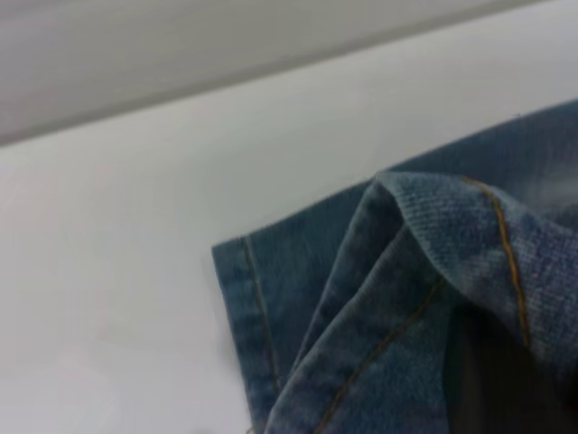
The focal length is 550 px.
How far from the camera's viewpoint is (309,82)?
30.2cm

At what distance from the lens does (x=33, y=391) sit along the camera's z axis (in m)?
0.253

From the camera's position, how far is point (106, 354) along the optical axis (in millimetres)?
257

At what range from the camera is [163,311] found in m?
0.263

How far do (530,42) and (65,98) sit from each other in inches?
10.47

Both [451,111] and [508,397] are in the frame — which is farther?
[451,111]

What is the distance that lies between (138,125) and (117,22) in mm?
64

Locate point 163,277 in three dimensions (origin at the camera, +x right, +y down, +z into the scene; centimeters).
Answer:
(-6.3, 2.6, 26.8)

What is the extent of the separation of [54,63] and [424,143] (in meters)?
0.214

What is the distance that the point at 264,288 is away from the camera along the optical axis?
0.852ft

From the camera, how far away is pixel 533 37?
0.308m

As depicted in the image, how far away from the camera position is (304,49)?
0.327 metres

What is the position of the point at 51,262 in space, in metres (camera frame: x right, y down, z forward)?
(-0.119, 0.019, 0.272)

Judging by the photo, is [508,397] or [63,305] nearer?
[508,397]

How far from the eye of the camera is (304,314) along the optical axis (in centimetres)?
25.3

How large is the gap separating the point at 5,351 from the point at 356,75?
222 millimetres

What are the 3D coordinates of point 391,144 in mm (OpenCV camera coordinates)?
(50, -41, 289)

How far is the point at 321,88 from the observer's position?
0.985 ft

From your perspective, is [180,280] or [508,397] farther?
[180,280]

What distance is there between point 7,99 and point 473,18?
27.4 centimetres

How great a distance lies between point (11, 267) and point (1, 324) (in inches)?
1.08
